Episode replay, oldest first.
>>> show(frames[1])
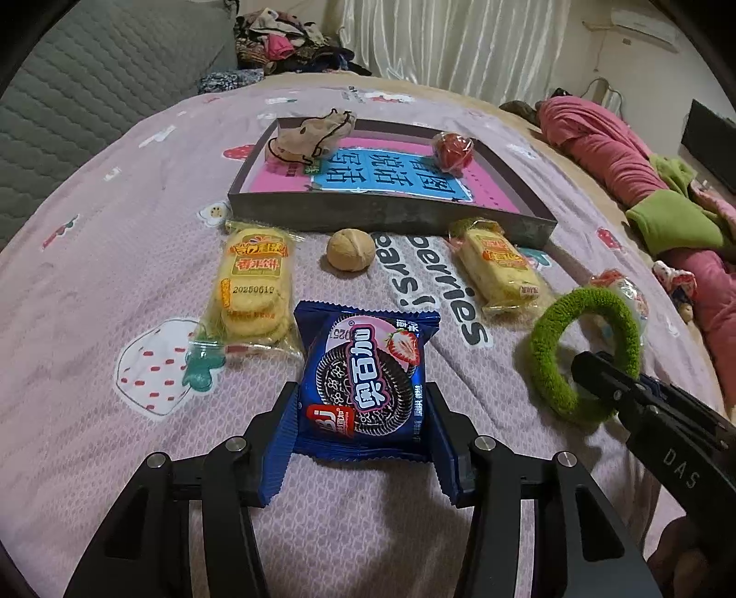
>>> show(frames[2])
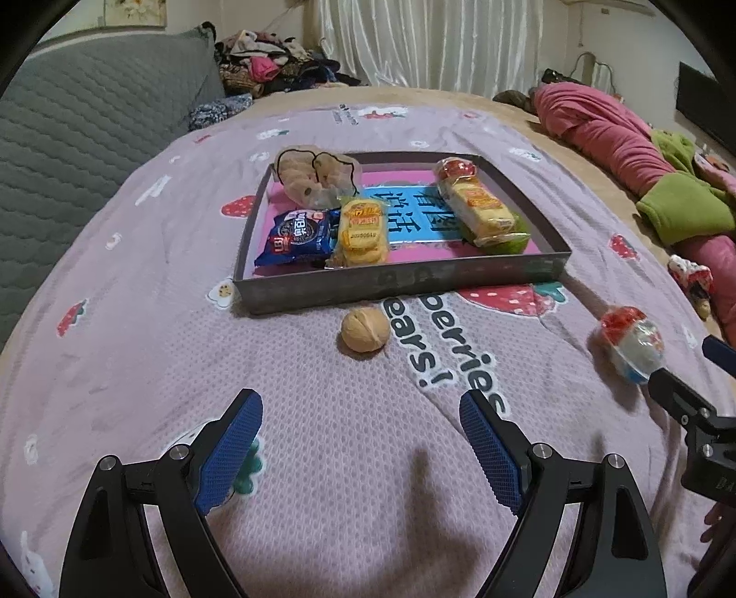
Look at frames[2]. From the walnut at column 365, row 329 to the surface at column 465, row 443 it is 0.094 m.
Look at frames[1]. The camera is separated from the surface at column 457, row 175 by 0.313 m.
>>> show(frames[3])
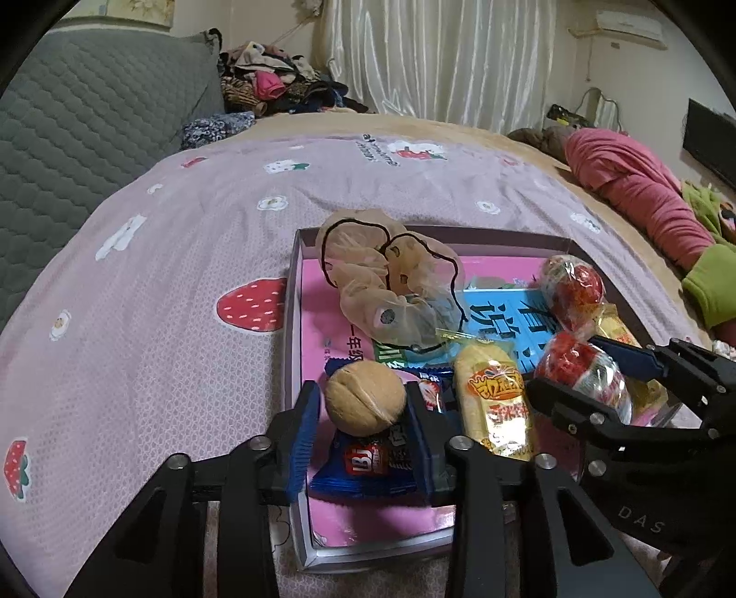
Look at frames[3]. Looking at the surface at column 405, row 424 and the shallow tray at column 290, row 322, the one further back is the shallow tray at column 290, row 322.
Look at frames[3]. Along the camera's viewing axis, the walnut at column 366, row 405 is 0.100 m out.
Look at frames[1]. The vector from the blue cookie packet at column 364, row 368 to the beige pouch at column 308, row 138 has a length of 0.239 m.
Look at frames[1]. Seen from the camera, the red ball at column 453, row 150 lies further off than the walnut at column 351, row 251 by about 0.102 m.
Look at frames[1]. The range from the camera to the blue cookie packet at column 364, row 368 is 0.114 m.
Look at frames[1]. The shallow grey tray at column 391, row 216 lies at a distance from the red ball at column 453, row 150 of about 0.157 m.
